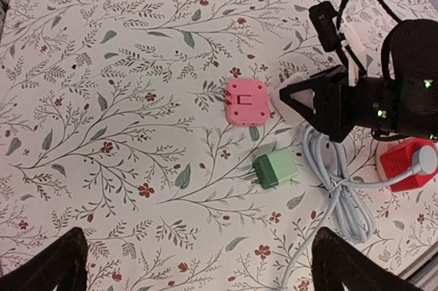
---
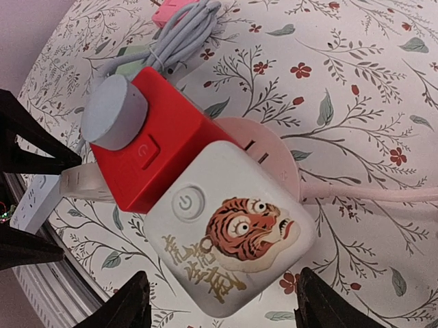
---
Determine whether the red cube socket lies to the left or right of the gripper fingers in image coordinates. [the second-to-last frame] Right.
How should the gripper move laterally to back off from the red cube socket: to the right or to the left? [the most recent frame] Right.
